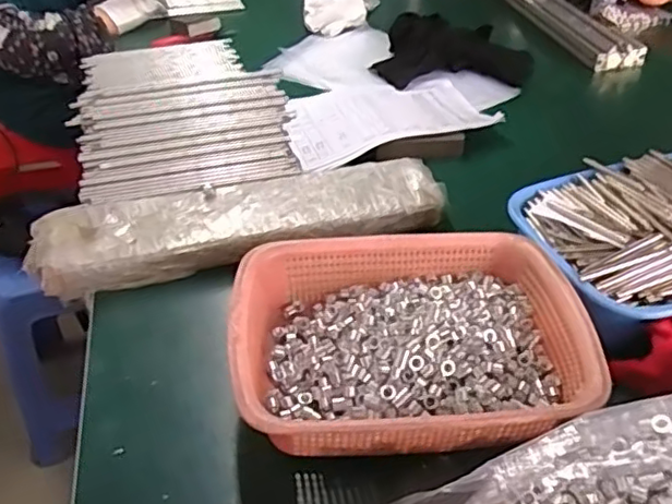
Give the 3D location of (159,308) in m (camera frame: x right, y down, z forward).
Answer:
(-0.178, 0.057, 0.659)

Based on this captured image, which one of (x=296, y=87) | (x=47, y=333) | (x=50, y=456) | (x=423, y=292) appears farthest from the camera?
(x=47, y=333)

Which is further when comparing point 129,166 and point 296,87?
point 296,87

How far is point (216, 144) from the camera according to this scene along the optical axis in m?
0.785

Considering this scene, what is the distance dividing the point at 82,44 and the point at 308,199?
2.048 ft

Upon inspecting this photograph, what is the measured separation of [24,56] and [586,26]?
938 millimetres

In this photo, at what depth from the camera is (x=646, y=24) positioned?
120.4 cm

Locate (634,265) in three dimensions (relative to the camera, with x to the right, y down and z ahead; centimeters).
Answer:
(26.9, 1.2, 58.9)

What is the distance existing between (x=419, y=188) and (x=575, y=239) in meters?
0.191

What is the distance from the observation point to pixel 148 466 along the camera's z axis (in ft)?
1.693

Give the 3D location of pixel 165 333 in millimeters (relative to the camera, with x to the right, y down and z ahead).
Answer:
(-164, 78, 628)

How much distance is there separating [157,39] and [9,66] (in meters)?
0.242

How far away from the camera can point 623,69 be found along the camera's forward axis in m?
1.066

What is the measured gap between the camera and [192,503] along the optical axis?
1.623 feet

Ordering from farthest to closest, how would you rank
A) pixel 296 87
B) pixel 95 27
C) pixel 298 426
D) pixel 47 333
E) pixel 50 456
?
pixel 47 333 → pixel 50 456 → pixel 95 27 → pixel 296 87 → pixel 298 426

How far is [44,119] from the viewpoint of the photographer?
1.312 m

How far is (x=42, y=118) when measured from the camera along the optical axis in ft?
4.295

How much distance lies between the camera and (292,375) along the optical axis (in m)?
0.563

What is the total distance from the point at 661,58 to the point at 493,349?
93.9 centimetres

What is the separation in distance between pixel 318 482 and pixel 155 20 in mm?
934

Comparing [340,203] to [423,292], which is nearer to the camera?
[423,292]

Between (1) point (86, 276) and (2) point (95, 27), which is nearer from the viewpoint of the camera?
(1) point (86, 276)

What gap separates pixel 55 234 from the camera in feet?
2.203
